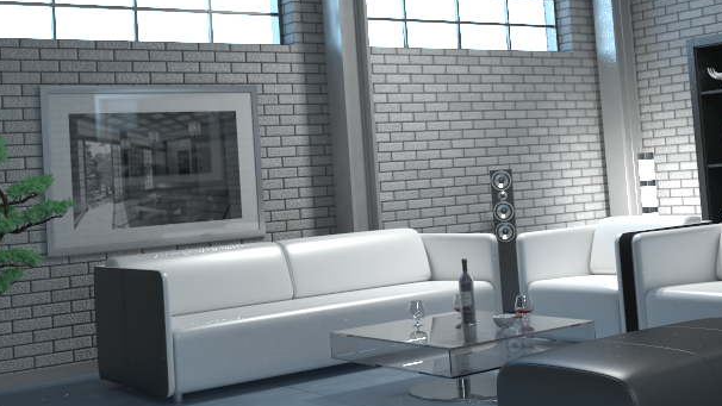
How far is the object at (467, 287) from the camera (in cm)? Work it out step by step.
Edge pixels: (463, 258), (469, 325)
Actual size: about 33.0 cm
Size in pixels = sqrt((469 - 463)^2 + (325 - 258)^2) = 67 px
Focal length: about 1060 px
Depth = focal length * actual size / size in pixels = 1060 * 33.0 / 67 = 522.1 cm
